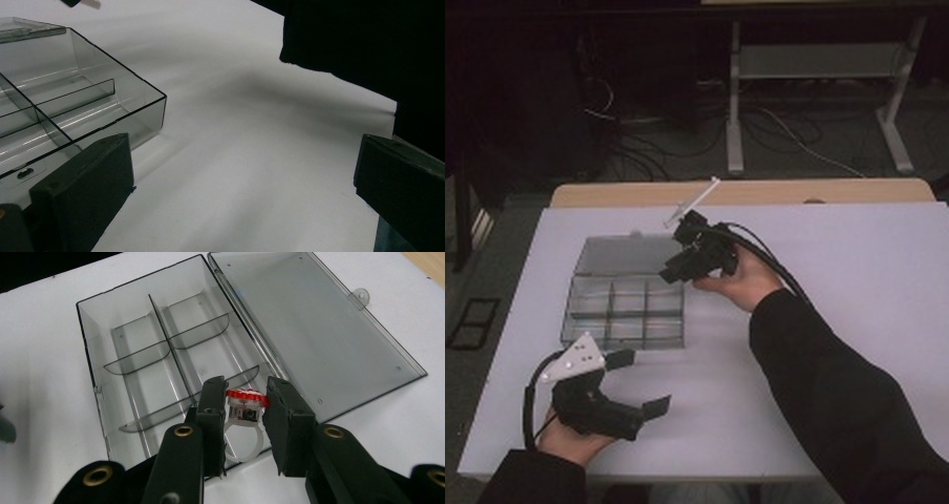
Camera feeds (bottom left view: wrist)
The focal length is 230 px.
Distance of the surface at (367, 432) from the lens? Use millimetres. Leave out the unit. Answer: 180
Distance of the surface at (207, 432) from the lens? Use millimetres. Leave out the unit. Answer: 73
Distance of the surface at (338, 306) from the lens? Use millimetres. Leave out the unit. Answer: 230
Distance of the surface at (104, 332) from the lens? Use millimetres. Leave out the unit. Answer: 243
Distance of the surface at (239, 421) from the lens? Use millimetres. Leave out the unit. Answer: 90
Distance of the surface at (332, 312) from the lens? Use millimetres. Leave out the unit. Answer: 228
Is the surface at (382, 457) less than 80 mm away from where the picture was taken? Write 1 for yes and 0 for no. Answer: 0
